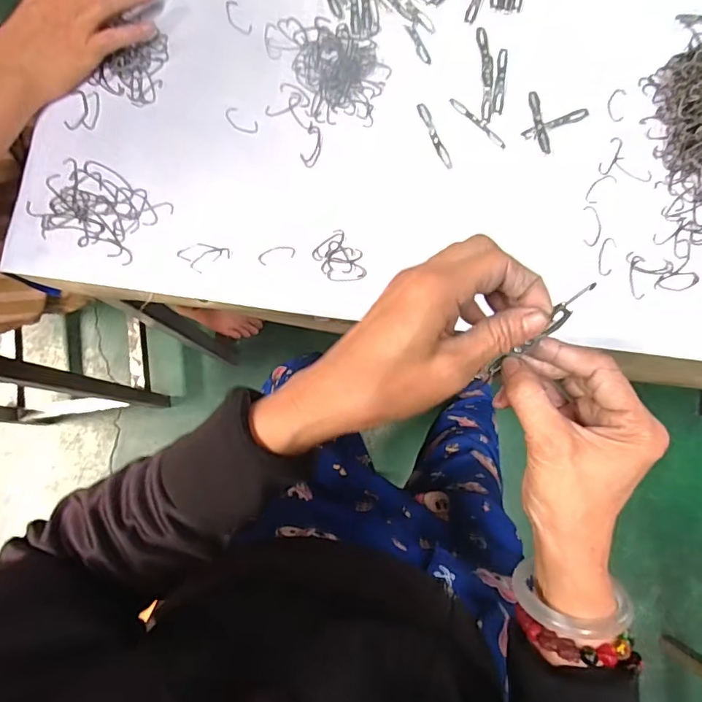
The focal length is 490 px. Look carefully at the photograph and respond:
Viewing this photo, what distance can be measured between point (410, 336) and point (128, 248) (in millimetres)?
325

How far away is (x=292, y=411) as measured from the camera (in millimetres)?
237

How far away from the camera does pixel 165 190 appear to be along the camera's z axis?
447 millimetres

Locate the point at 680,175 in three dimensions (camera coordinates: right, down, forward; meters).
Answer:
(0.305, -0.163, 0.456)

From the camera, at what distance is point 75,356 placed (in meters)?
1.211

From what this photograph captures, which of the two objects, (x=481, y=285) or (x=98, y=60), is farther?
(x=98, y=60)

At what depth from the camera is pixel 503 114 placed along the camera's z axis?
46.3cm

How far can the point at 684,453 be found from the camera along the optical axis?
1218 millimetres

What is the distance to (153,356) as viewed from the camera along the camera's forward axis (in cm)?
114.3

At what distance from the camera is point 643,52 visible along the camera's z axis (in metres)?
0.475

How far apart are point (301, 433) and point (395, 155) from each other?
1.051 feet

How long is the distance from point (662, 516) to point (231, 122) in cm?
131.6

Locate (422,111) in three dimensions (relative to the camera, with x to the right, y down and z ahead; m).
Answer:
(0.067, -0.225, 0.462)

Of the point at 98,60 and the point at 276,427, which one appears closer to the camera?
the point at 276,427

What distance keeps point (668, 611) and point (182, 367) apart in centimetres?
129.2

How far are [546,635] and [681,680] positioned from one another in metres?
1.186

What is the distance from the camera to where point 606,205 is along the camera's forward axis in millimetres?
453

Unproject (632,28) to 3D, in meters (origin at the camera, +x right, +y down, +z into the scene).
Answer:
(0.275, -0.315, 0.481)

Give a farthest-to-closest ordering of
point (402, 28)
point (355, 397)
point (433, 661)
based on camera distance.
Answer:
point (402, 28) > point (433, 661) > point (355, 397)

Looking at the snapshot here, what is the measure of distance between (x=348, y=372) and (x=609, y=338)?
12.62 inches

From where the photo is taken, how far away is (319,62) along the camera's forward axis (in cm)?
47.0

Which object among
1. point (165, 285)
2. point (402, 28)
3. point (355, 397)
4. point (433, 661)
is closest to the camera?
point (355, 397)

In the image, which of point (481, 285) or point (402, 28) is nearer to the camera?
point (481, 285)
